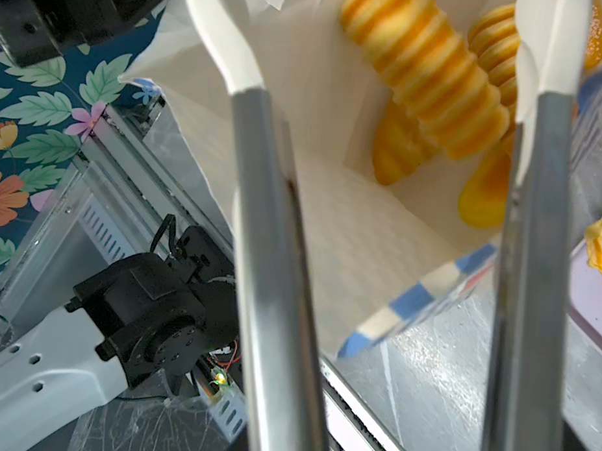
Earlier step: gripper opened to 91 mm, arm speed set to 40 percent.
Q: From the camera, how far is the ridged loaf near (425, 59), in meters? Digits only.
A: 0.241
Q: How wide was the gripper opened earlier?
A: 91 mm
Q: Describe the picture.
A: A gripper's two fingers reach towards an open bag of ridged yellow bread-like items, with a white and black robot arm and a floral-patterned cloth or covering to the left.
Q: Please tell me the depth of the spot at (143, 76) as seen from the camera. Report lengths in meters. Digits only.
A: 0.194
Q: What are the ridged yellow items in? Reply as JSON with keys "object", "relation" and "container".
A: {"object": "ridged yellow items", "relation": "in", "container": "paper-like bag with a blue and white checked edge"}
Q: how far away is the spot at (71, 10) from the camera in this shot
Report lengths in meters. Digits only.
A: 0.169
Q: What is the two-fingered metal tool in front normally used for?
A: It is used for gripping and picking up objects.
